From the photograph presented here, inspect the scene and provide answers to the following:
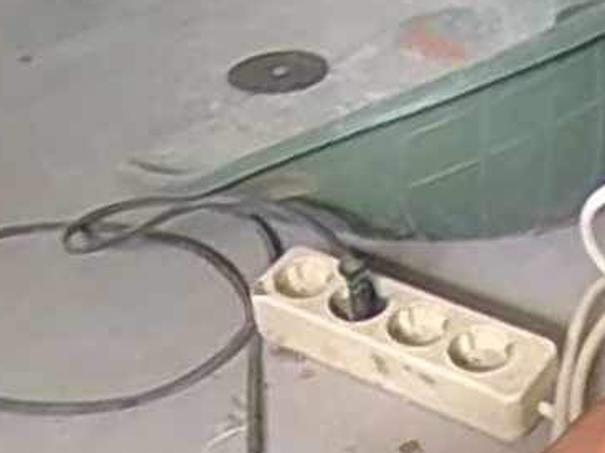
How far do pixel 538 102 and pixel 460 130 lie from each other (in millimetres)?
52

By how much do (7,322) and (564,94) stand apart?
39.3 cm

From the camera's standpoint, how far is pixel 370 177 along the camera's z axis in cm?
77.2

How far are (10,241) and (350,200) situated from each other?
0.883ft

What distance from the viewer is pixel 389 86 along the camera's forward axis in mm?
1100

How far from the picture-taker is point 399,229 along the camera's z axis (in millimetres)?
831

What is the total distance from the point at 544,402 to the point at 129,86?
53.3cm

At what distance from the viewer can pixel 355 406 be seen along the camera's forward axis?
0.750m

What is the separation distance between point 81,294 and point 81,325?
1.26 inches

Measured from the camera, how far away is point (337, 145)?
75.2 cm

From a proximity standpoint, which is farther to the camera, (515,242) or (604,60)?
(515,242)

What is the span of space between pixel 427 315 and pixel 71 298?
0.808 feet

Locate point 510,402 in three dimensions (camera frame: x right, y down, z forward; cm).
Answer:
(12.1, 10.2, 69.4)

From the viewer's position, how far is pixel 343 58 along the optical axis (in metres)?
1.127

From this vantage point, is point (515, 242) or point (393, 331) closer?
point (393, 331)

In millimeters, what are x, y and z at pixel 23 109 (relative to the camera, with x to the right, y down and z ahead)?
(-230, -97, 1074)

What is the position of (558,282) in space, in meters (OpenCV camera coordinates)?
(0.175, 0.038, 0.822)

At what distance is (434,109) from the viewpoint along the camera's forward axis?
74.4 cm

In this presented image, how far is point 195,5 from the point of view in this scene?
122.9 centimetres

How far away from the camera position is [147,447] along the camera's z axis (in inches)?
28.89
